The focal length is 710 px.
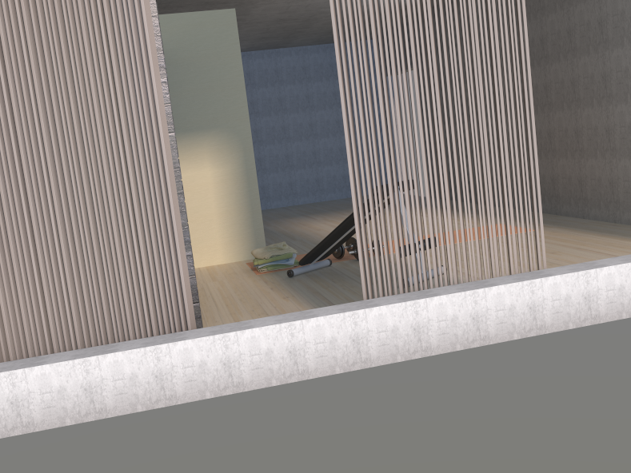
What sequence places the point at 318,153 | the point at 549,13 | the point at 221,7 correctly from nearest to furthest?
the point at 549,13, the point at 221,7, the point at 318,153

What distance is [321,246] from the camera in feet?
19.1

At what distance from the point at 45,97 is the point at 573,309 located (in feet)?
9.71

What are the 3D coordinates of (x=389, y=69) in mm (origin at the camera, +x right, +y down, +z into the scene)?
(389, -887, 3748)

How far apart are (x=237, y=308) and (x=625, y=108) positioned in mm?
3985

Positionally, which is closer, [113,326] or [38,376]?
[38,376]

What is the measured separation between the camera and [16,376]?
3.28 meters

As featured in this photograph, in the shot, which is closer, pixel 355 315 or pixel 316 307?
pixel 355 315

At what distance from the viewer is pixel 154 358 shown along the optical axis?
342cm

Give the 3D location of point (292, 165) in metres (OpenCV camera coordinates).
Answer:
(-0.41, -1.26, 12.62)

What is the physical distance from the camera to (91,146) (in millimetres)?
3446

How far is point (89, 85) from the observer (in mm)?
3419

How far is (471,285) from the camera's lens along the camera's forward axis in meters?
3.87

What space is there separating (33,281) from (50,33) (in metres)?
1.20

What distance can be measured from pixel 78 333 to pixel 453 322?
1923 millimetres

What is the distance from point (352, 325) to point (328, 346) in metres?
0.16

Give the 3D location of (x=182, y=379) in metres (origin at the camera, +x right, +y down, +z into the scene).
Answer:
(-0.65, 0.70, 3.46)

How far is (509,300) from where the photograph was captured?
12.6 ft

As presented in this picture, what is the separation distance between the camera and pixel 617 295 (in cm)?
397

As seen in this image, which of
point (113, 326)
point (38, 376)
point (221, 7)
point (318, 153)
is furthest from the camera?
point (318, 153)

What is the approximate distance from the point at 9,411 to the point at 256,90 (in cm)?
965

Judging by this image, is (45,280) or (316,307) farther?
(316,307)

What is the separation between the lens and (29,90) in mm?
3353
